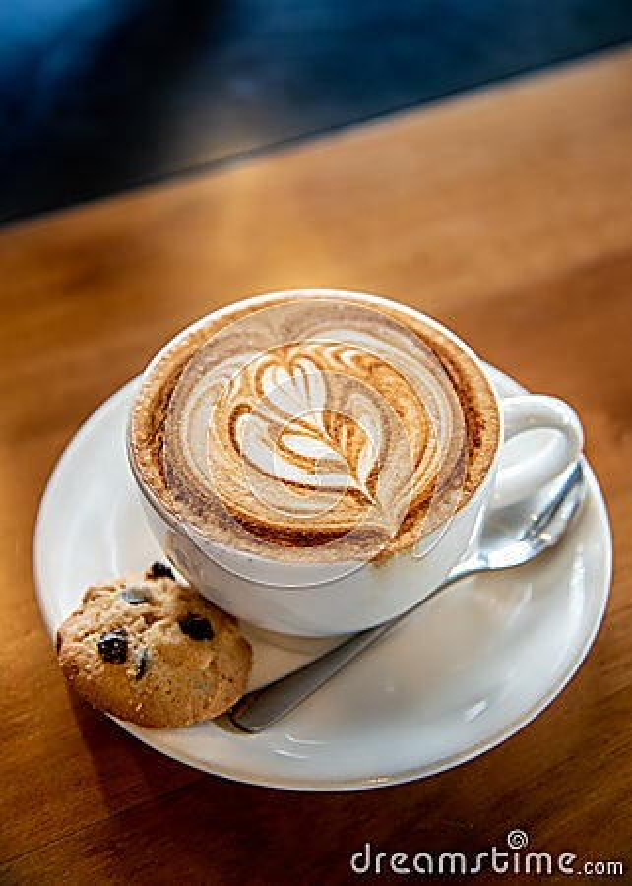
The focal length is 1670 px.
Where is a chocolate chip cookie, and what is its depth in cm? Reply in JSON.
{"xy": [154, 650], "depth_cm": 42.4}
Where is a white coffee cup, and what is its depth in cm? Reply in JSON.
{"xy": [380, 575], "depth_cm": 41.7}
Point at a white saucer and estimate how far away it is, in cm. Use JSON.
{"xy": [392, 682], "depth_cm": 44.3}
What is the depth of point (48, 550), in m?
0.46
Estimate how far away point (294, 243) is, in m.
0.59
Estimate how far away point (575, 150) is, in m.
0.62
